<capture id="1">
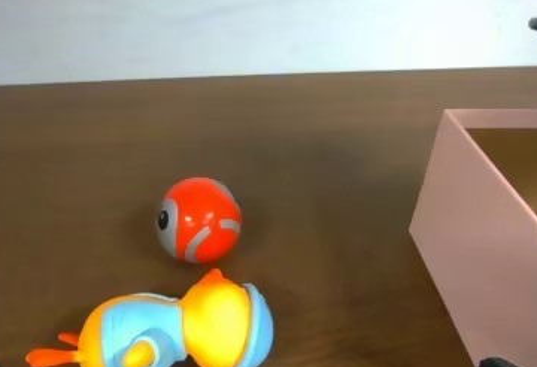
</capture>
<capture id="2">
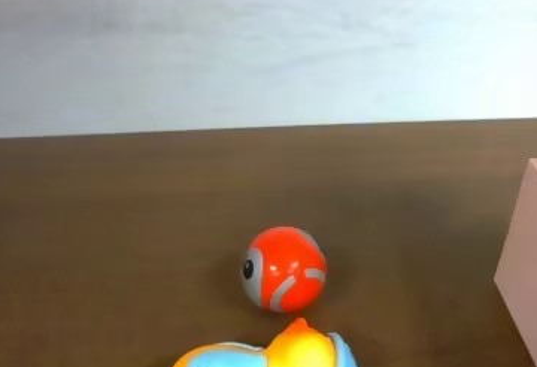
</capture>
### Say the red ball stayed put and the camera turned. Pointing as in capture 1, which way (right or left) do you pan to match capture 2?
left

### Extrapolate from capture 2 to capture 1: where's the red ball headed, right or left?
left

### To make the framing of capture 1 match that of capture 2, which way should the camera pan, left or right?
left

